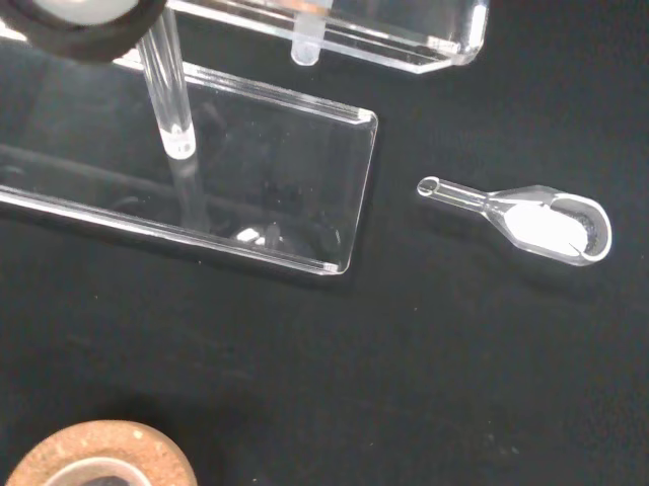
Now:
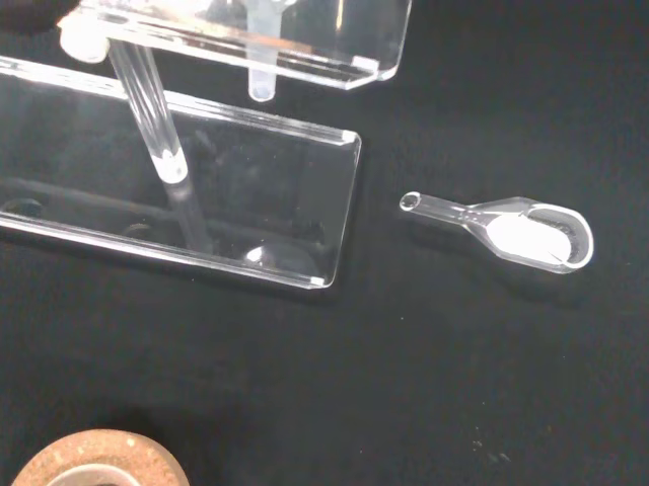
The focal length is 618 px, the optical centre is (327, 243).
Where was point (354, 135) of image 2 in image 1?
[370, 114]
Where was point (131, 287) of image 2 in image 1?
[134, 268]
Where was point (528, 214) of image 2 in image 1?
[551, 204]
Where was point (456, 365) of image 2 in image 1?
[471, 356]
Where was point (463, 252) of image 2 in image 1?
[480, 241]
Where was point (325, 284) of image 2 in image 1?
[338, 270]
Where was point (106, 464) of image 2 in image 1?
[112, 457]
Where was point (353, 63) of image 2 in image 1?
[426, 44]
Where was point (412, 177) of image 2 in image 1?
[427, 160]
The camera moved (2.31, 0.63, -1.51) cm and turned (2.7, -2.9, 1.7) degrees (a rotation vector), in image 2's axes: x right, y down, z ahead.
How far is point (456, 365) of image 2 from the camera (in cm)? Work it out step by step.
Match in image 1: (471, 356)
Lens distortion: small
Corrected for the turn = (471, 356) rotated by (-2.7, 2.9, -1.7) degrees = (510, 383)
Shift in x = 510 - 456 = 54 px
Pixels from centre = 510 - 327 = 183 px
Depth = (focal length × move right - pixels from centre × move ahead) / shift = (618 × 2.31 - 183 × (-1.51)) / 54 = (1427.58 - (-276.33)) / 54 = 1703.91 / 54 = 31.6 cm
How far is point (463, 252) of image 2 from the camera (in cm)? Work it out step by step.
Match in image 1: (480, 241)
Lens distortion: small
Corrected for the turn = (480, 241) rotated by (-2.7, 2.9, -1.7) degrees = (514, 265)
Shift in x = 514 - 463 = 51 px
Pixels from centre = 514 - 327 = 187 px
Depth = (focal length × move right - pixels from centre × move ahead) / shift = (618 × 2.31 - 187 × (-1.51)) / 51 = (1427.58 - (-282.37)) / 51 = 1709.95 / 51 = 33.5 cm
